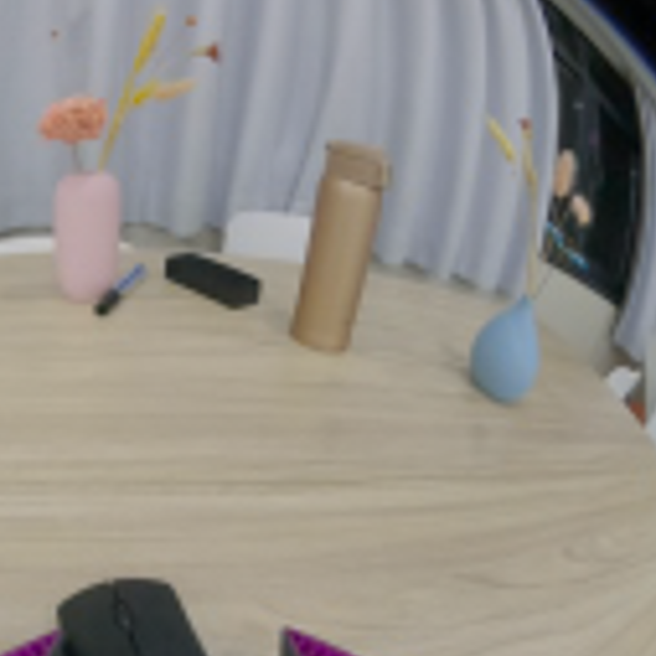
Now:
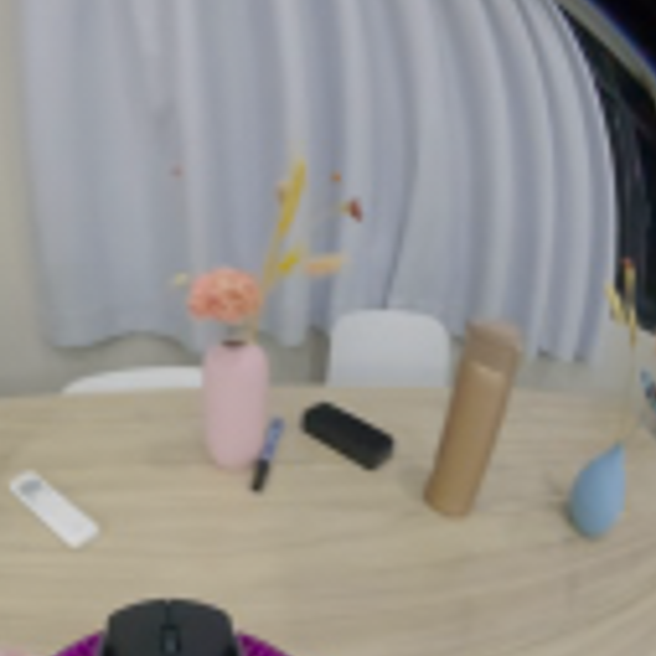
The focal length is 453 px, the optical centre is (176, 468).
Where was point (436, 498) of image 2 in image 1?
[303, 331]
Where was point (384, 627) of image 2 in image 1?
[224, 428]
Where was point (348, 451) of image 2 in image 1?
[210, 293]
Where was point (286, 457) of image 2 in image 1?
[142, 293]
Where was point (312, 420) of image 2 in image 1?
[174, 268]
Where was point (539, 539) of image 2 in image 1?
[432, 389]
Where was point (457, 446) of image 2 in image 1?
[320, 267]
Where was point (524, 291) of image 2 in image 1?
[440, 213]
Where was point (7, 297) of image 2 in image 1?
out of view
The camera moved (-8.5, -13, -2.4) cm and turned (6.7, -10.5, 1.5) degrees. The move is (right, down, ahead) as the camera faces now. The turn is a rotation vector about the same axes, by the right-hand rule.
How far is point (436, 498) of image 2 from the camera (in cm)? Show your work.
In image 1: (303, 331)
Lens distortion: too large to triangulate
Depth: about 44.3 cm
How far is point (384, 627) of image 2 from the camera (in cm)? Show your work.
In image 1: (224, 428)
Lens distortion: too large to triangulate
Depth: about 34.4 cm
